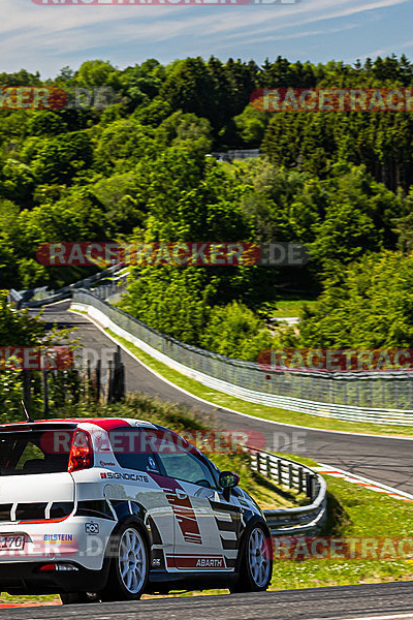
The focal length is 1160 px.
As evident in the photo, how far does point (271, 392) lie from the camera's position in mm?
58088

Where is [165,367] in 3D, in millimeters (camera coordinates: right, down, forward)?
(-2487, 3483, 70896)

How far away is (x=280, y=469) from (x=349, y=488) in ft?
6.51

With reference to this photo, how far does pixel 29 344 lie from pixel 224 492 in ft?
88.3

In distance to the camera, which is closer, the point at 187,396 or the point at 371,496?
the point at 371,496

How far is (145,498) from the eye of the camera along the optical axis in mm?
10211

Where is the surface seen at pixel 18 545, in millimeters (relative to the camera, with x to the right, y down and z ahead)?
(-1505, 1875, 9309)

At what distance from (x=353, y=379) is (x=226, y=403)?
858cm

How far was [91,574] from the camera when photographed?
9.34 m

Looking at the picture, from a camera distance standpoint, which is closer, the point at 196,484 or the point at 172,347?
the point at 196,484

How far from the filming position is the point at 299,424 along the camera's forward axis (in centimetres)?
4786

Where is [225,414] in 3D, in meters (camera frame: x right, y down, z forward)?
(0.84, 4.64, 51.77)

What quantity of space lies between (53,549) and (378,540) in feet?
44.7

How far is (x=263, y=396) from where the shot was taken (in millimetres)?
57579

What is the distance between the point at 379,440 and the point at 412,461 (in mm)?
6324

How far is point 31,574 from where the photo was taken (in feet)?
30.5

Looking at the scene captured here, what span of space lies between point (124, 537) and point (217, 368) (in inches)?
2155

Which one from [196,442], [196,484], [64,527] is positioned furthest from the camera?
[196,442]

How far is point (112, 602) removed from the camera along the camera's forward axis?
9402 millimetres

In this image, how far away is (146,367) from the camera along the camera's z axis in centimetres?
7054

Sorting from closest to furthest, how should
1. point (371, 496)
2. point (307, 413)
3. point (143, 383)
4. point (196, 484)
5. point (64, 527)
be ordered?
point (64, 527)
point (196, 484)
point (371, 496)
point (307, 413)
point (143, 383)

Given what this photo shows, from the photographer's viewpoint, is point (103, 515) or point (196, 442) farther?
point (196, 442)

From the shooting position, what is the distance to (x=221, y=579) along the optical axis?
1162cm
